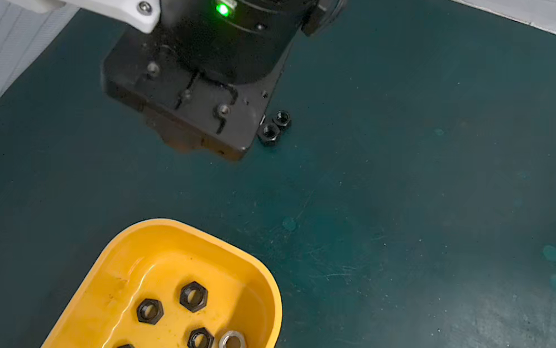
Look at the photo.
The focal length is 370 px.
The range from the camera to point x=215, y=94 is 0.17 m.
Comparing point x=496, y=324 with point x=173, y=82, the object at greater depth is point x=496, y=324.
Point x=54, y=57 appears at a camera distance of 0.50 m.
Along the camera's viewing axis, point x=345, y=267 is 0.37 m out.
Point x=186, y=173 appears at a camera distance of 0.43 m.
